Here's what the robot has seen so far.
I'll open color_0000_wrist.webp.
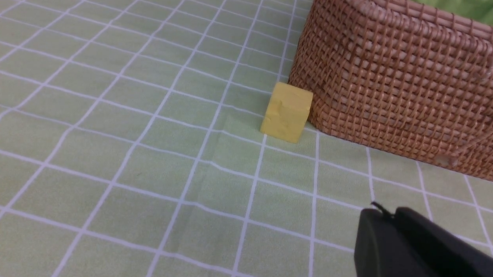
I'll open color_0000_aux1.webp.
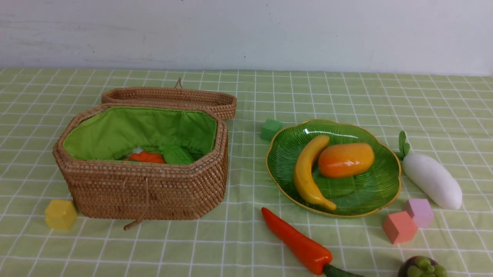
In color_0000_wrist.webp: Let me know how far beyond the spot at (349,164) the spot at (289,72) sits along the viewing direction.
around 88 millimetres

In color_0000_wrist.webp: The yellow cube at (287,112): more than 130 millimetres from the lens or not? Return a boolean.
true

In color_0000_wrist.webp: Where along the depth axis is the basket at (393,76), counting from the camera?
around 281 millimetres

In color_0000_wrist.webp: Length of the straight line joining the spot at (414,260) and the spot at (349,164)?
around 231 millimetres

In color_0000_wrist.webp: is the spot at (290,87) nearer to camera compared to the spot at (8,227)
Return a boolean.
false

